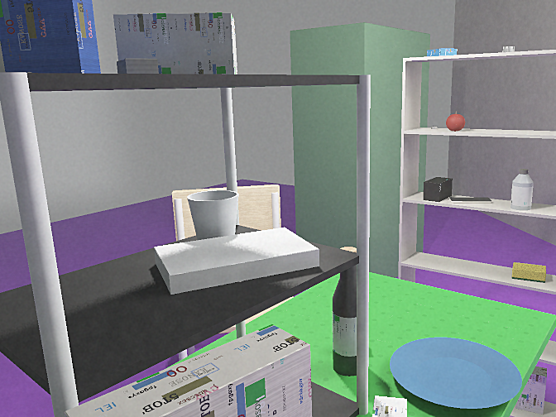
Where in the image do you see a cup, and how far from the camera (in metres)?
(213, 213), 0.741 metres

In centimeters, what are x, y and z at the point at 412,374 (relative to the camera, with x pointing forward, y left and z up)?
(85.8, -24.0, -29.6)

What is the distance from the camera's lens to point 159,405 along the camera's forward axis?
35.8 centimetres

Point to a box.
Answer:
(179, 41)

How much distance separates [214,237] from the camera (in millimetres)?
738

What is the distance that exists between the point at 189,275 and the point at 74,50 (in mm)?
290

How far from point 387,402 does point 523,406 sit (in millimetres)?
1401

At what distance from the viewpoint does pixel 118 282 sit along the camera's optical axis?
2.138 feet

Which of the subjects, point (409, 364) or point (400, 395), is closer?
point (400, 395)

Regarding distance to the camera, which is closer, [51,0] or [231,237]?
[51,0]

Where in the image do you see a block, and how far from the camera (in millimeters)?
(137, 66), 518 millimeters

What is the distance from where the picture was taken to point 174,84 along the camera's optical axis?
446mm

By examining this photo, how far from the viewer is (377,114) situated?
2709 millimetres

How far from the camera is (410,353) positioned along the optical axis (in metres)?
0.91

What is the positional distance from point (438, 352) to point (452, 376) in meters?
0.07

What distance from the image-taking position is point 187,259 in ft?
2.13

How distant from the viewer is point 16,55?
433 millimetres

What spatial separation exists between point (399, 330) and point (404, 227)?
0.94 m

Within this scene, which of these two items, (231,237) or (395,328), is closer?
(231,237)

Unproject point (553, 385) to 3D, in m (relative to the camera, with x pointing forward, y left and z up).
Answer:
(1.965, -1.150, -0.737)
